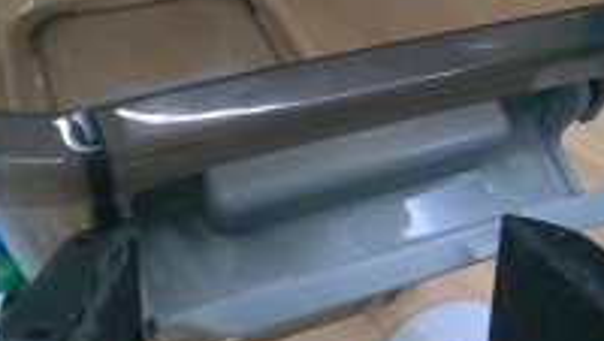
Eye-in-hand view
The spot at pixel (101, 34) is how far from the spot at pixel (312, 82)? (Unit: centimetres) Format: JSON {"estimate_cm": 22.9}
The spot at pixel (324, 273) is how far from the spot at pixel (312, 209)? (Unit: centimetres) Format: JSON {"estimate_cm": 2.0}
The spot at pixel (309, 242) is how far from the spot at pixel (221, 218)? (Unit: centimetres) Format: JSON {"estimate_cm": 2.9}
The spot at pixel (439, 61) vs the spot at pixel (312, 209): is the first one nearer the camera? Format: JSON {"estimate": true}
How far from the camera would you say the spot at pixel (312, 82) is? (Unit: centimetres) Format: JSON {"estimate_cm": 9.1}
